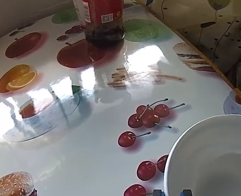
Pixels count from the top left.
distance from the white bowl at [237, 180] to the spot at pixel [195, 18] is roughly 372 millimeters
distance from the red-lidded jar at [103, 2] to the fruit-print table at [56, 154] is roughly 205 millimeters
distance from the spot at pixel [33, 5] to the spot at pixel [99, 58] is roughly 293 millimeters
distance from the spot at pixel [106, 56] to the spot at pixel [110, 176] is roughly 182 millimeters
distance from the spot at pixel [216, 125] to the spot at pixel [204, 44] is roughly 336 millimeters
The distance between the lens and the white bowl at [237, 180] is 134 millimeters.
